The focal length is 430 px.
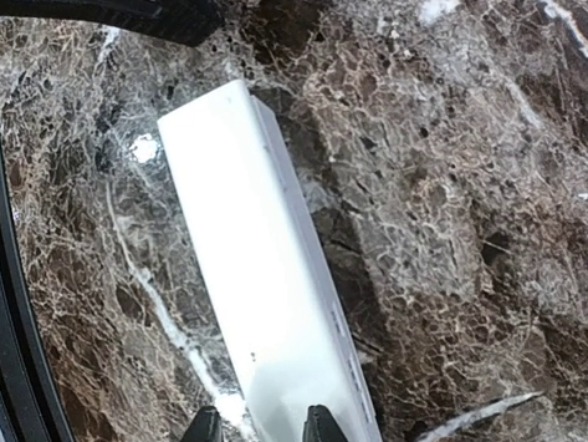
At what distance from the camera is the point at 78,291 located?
0.154 meters

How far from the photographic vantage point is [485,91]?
0.384 ft

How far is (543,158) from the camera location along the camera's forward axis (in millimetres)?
112

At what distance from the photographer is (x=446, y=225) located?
12.0 cm

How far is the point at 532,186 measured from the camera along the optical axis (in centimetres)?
11.3

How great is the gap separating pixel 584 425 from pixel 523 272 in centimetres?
5.7

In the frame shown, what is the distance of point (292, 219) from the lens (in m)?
0.107

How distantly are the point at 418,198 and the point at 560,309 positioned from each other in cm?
5.6

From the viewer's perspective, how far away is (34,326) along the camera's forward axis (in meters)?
0.161

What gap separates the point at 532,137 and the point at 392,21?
57 millimetres

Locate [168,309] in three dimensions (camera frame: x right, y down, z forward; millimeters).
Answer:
(-44, 31, 143)

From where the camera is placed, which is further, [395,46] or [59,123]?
[59,123]

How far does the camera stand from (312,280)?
0.345 feet

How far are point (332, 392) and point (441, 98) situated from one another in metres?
0.089

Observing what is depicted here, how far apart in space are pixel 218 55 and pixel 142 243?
72 mm

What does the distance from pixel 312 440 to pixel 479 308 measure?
6.4 cm

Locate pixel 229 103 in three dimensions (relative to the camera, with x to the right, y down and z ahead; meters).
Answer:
(-0.017, -0.031, 0.109)

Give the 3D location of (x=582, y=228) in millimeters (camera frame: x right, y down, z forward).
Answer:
(87, 3, 109)

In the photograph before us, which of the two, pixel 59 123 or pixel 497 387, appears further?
pixel 59 123

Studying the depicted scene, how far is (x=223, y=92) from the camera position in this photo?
0.110 meters

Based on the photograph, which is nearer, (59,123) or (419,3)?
(419,3)
